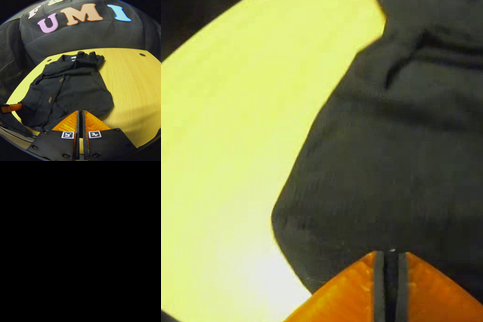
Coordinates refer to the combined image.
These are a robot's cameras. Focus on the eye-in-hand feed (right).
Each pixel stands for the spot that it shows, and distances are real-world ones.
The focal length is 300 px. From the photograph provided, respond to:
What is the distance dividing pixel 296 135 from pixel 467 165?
5.51 inches

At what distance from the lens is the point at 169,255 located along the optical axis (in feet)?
0.666

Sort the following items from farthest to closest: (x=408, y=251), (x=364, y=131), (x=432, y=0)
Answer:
(x=432, y=0) > (x=364, y=131) > (x=408, y=251)

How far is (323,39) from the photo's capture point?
1.054 feet

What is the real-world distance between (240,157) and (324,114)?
8.2 centimetres

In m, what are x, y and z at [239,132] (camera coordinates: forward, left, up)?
(0.258, 0.076, 0.027)

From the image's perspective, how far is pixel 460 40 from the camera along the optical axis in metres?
0.256

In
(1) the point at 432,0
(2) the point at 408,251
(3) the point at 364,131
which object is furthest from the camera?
(1) the point at 432,0

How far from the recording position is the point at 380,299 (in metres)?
0.099

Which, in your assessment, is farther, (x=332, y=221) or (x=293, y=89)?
(x=293, y=89)

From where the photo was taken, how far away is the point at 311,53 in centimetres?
30.8

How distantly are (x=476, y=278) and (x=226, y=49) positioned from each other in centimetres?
38.4

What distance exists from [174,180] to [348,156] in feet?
0.520

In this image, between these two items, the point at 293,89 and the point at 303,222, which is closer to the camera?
the point at 303,222

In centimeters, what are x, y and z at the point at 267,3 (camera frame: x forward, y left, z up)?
(41.4, 10.7, 28.3)

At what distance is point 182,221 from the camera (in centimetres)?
21.8

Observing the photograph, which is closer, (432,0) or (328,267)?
(328,267)

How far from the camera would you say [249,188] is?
0.736ft

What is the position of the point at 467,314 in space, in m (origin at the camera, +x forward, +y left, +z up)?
(0.079, -0.045, -0.062)

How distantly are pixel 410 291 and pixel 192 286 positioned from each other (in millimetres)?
165

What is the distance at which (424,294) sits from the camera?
9.8 cm

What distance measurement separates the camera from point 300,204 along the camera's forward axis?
20.5 centimetres

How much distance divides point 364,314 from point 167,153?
0.809 ft
